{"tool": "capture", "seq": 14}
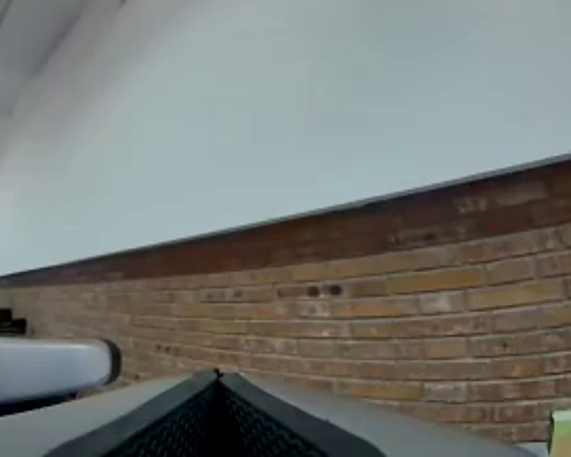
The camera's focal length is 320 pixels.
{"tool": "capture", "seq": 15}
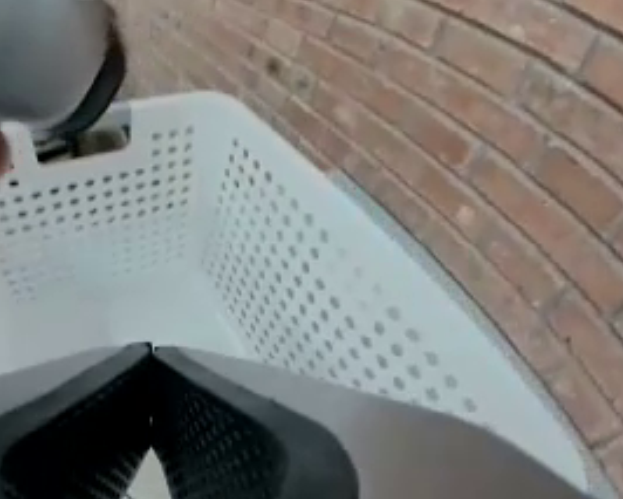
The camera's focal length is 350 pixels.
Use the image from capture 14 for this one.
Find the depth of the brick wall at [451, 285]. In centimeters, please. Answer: About 78.8 centimetres.
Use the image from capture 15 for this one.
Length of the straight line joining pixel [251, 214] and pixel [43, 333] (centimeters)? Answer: I'd say 24.7 centimetres.
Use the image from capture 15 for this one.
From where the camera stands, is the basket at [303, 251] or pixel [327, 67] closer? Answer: The basket at [303, 251] is closest.
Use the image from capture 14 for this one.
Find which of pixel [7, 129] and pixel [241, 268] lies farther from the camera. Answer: Pixel [7, 129] is deeper.
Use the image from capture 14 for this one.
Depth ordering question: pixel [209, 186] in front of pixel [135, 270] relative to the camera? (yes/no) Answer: Yes
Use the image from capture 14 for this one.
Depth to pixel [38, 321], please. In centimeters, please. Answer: I'd estimate 207.1 centimetres.
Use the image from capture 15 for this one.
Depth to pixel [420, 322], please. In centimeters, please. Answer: The camera is 20.7 centimetres from pixel [420, 322].
